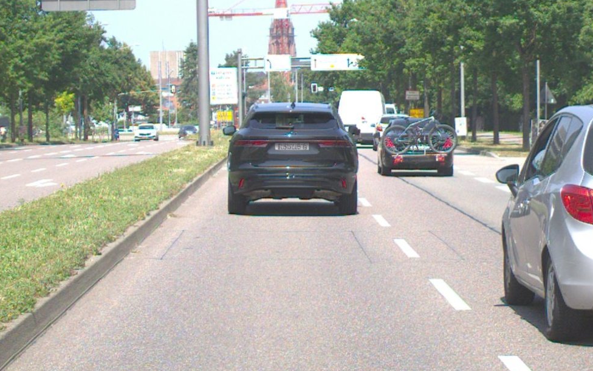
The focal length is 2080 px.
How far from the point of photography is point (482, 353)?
42.9 ft

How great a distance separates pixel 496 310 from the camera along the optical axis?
15931 millimetres

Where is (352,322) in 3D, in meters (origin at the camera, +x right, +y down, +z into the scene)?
(0.41, 0.98, 15.00)

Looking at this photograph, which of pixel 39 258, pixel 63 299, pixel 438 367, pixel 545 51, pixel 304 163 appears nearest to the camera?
pixel 438 367

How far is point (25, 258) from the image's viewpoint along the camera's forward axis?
17648mm

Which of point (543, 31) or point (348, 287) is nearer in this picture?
point (348, 287)

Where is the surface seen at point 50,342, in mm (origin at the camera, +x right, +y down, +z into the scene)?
(-1592, 1007, 13513)

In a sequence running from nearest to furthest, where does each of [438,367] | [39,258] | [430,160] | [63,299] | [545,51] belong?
[438,367], [63,299], [39,258], [430,160], [545,51]

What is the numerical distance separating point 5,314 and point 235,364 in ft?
5.22

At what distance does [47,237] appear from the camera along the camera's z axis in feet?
66.3

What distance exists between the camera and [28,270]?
15.9 metres

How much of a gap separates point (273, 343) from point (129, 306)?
2677 millimetres

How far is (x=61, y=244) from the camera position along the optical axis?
19.3m

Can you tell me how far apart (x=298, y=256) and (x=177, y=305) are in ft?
17.9

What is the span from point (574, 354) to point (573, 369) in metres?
0.64

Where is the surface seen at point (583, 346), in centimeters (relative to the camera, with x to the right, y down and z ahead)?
(179, 100, 1301)

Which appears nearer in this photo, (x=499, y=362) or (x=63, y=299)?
(x=499, y=362)

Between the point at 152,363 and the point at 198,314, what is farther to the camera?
the point at 198,314

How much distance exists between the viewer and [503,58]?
256 feet

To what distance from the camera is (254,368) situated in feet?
40.5

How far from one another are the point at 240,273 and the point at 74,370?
7266mm

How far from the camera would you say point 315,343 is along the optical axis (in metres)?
13.6

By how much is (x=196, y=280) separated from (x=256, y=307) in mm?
2685
